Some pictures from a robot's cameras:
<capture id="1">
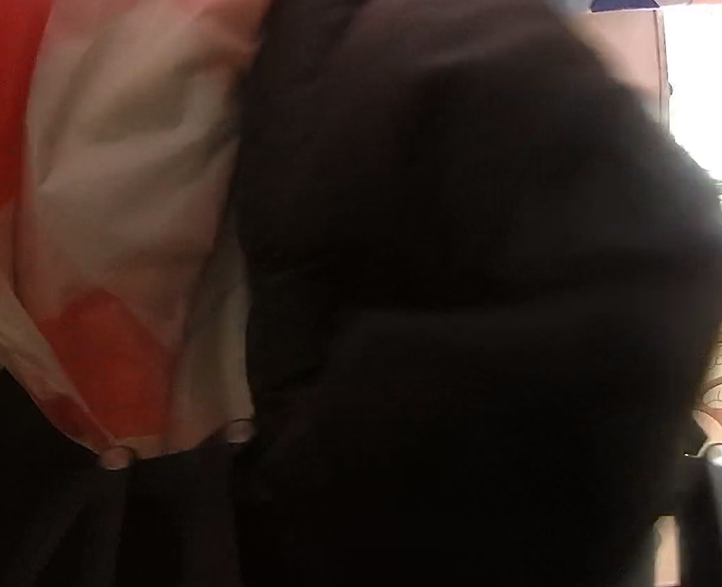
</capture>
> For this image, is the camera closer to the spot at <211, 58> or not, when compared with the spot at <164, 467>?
nope
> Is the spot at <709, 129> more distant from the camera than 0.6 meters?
yep
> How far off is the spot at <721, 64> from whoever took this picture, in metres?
0.812
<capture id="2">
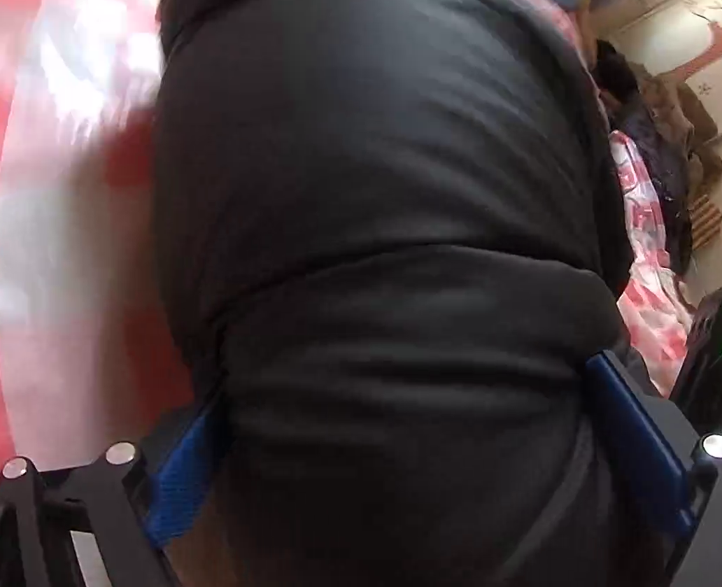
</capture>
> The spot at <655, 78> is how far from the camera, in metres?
0.914
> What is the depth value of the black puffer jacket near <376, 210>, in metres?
0.086
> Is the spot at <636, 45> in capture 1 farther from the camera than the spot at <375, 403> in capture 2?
yep
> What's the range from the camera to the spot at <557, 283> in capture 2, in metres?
0.089
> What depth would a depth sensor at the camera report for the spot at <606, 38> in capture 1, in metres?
0.913
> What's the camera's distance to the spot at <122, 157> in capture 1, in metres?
0.092
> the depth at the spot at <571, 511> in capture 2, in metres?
0.077
